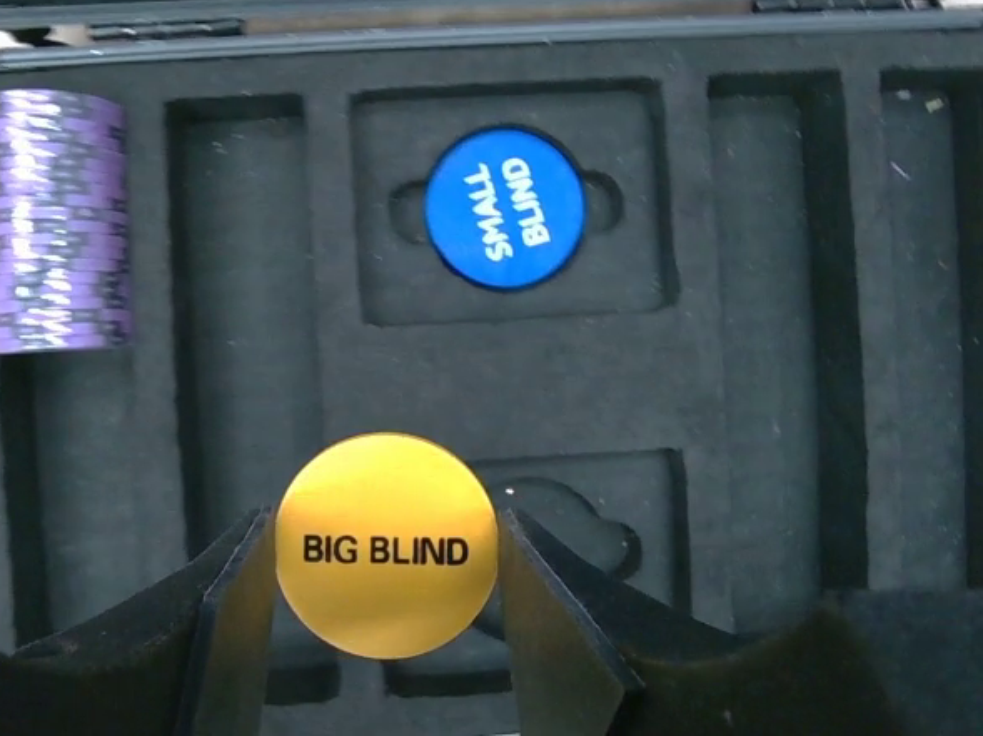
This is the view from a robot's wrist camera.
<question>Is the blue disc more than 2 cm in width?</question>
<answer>yep</answer>
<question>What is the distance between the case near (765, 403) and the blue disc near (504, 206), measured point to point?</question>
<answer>10.5 cm</answer>
